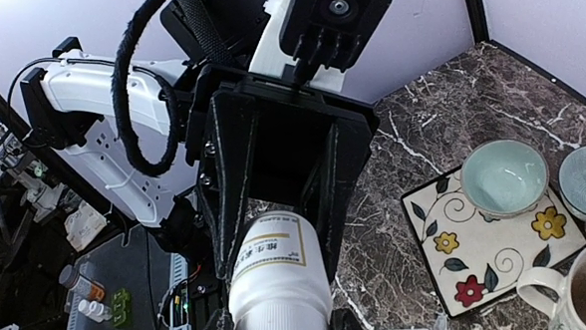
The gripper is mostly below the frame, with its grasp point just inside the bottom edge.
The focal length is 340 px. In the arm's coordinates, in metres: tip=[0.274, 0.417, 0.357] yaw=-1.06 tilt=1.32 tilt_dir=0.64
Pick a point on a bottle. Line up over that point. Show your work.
Bottle: pixel (281, 304)
Where the gripper would land: (283, 324)
Error right in the image ≈ 0.005 m
Error up in the image ≈ 0.002 m
Image right, in the arm's axes = (cos(yaw), sin(yaw)) = (cos(-1.06), sin(-1.06)) = (0.489, -0.872)
Image up, in the arm's axes = (-sin(yaw), cos(yaw)) = (0.872, 0.489)
Move = error right * image right + error up * image up = 0.005 * (0.489, -0.872) + 0.002 * (0.872, 0.489) = (0.004, -0.003) m
Target = tip + move = (0.274, 0.417) + (0.004, -0.003) = (0.278, 0.414) m
Length of the move = sqrt(0.004^2 + (-0.003)^2) = 0.005 m
Lined up before moving (within 0.02 m)? 0.005 < 0.02, so yes
